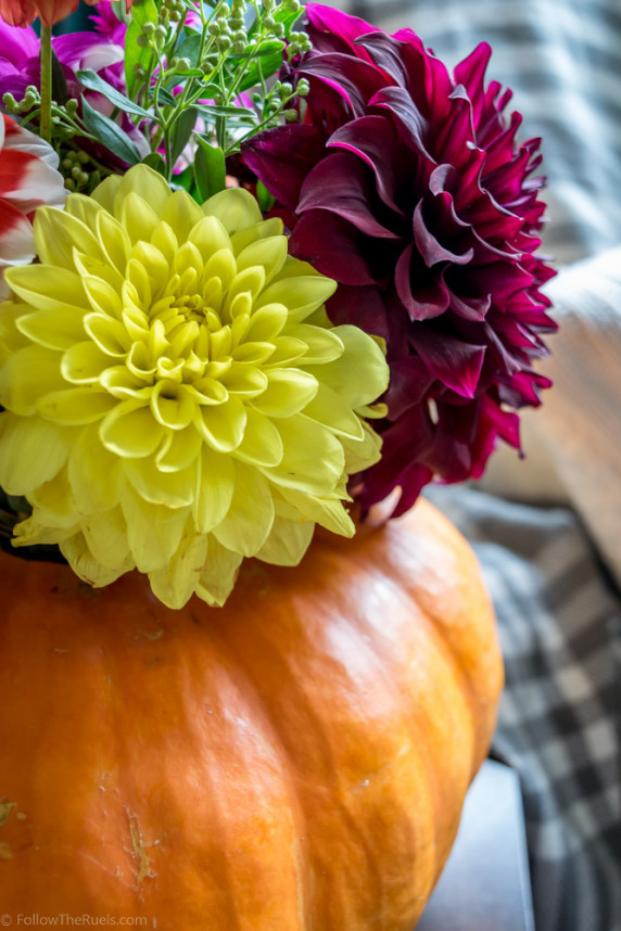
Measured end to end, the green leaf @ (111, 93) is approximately 3 cm.
